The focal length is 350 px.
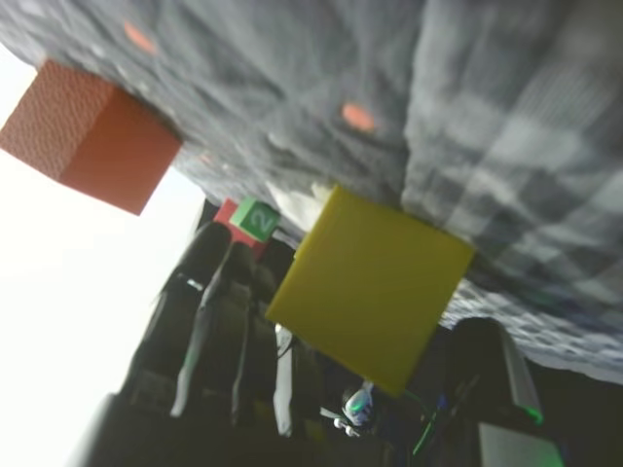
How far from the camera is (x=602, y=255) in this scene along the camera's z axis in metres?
0.09

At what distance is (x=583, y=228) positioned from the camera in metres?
0.08

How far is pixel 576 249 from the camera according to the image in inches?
3.61
